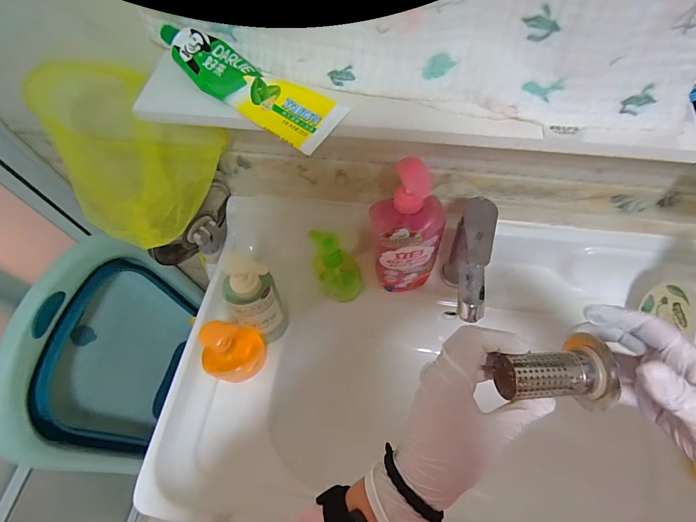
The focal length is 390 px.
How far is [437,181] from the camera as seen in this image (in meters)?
0.57

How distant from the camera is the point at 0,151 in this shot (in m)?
0.64

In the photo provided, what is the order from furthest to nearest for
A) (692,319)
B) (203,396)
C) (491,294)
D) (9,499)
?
1. (9,499)
2. (491,294)
3. (203,396)
4. (692,319)

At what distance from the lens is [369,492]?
27.5 centimetres

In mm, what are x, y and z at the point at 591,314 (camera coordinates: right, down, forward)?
(200, 44, 321)

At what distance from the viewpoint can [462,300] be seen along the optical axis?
51.6 centimetres

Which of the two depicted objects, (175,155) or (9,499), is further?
(9,499)

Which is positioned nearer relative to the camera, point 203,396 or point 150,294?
point 203,396

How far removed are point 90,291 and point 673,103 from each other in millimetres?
959

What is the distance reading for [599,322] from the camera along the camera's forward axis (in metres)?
0.32

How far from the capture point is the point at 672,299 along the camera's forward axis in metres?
0.52

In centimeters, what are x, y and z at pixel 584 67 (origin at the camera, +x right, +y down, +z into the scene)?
(18.4, -15.1, 30.4)

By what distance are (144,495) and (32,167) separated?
0.58m

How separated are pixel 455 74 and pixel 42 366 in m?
0.82

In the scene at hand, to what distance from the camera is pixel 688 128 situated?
31.5 centimetres

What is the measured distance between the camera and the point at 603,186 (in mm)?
518

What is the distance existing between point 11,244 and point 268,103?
2.121ft

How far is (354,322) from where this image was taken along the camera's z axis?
660 millimetres

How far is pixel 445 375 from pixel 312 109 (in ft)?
0.82

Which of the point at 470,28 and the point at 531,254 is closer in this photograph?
the point at 470,28

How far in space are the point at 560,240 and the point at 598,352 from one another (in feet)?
1.22

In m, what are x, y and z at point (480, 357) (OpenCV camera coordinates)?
(0.097, 0.070, 0.284)

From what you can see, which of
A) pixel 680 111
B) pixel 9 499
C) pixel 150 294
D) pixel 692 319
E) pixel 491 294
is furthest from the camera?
pixel 150 294
